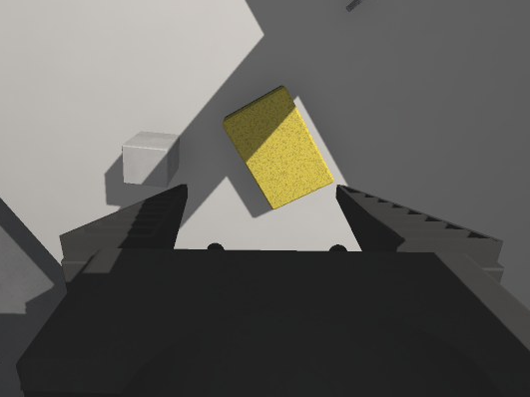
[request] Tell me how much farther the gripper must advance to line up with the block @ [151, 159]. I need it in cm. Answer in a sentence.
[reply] The block @ [151, 159] lies ahead of the gripper tips, along the gripper axis, by 13.4 cm.
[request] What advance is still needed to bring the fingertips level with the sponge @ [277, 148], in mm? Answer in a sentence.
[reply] The gripper's remaining advance to be level with the sponge @ [277, 148] is 157 mm.
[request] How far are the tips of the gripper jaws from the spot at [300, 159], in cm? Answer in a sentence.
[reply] Distance from the claw tips to the spot at [300, 159] is estimated at 16.8 cm.
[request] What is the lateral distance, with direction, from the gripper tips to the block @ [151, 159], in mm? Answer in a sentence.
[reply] Measured left/right from the fingertips, the block @ [151, 159] sits 93 mm left.
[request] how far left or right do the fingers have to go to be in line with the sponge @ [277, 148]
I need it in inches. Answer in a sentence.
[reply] Seen from the wrist camera, the sponge @ [277, 148] is offset from the fingertips by 1.1 in right.
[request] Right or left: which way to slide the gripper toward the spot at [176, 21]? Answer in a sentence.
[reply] To reach the spot at [176, 21], the hand has to go left.
